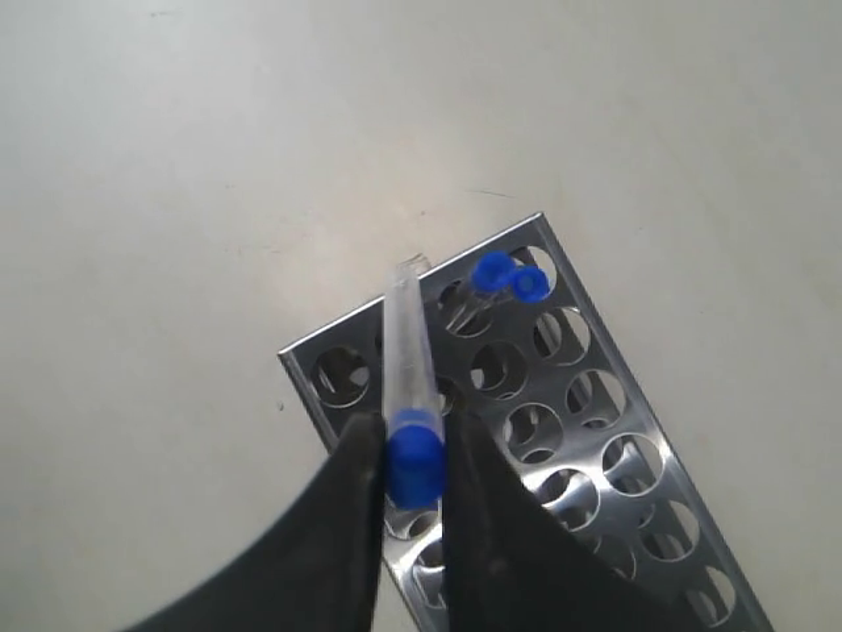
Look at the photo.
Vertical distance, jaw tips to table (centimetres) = 19.2
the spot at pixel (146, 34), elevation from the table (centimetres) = 0.0
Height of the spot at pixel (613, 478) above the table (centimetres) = 8.1
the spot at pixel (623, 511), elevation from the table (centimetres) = 8.4
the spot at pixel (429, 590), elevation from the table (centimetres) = 8.3
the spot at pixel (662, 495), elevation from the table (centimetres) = 8.5
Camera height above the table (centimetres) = 31.4
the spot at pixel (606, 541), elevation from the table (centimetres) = 8.2
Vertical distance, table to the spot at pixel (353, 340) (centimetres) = 8.4
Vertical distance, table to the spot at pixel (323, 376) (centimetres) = 8.2
